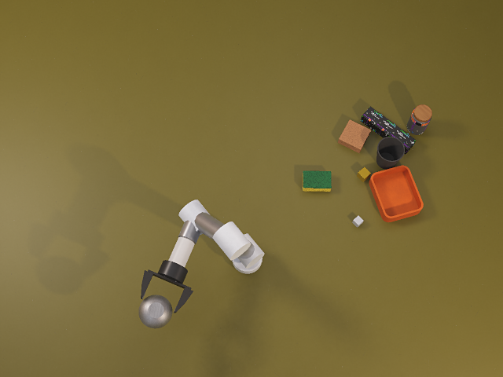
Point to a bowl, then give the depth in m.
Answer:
[155,311], 1.895 m

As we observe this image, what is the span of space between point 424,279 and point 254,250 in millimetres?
537

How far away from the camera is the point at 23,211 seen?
2241 mm

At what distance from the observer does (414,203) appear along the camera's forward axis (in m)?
2.260

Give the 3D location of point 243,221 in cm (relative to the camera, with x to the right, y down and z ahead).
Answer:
(-2.6, 10.2, 223.6)

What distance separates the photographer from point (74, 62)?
2.437 m

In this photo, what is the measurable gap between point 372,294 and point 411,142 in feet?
1.669

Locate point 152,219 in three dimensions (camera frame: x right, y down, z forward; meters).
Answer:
(-0.308, 0.097, 2.235)

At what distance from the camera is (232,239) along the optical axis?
186.2cm

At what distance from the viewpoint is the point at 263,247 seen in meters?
2.205

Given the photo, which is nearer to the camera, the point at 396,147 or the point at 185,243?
the point at 185,243

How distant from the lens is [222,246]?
73.83 inches

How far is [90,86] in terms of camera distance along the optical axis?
2405mm

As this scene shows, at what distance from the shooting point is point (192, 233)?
77.35 inches

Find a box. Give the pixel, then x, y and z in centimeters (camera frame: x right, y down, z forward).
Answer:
(354,136), at (33.4, -16.9, 231.2)

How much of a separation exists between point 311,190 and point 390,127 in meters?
0.332

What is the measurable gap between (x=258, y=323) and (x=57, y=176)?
795 mm

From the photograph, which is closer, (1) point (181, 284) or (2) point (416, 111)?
(1) point (181, 284)

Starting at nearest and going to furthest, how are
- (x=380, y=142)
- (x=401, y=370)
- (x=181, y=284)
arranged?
(x=181, y=284), (x=401, y=370), (x=380, y=142)
